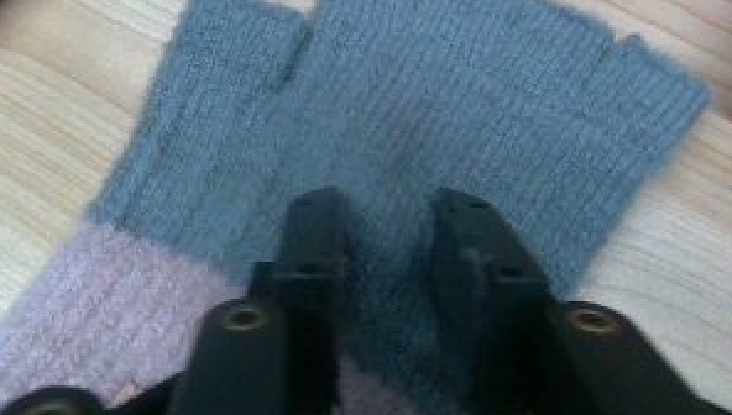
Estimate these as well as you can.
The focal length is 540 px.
Question: Looking at this photo, what's the depth of pixel 619,114, in meters?
Answer: 0.106

Question: Of pixel 312,282 and pixel 90,129, which sits deeper in the scene?
Answer: pixel 90,129

Question: From the camera, how far is pixel 681,258, in meters?
Answer: 0.121

Question: What's the camera's distance to pixel 112,327, in meters?
Answer: 0.091

Question: Say the depth of pixel 213,18. Measure in meters.
Answer: 0.113

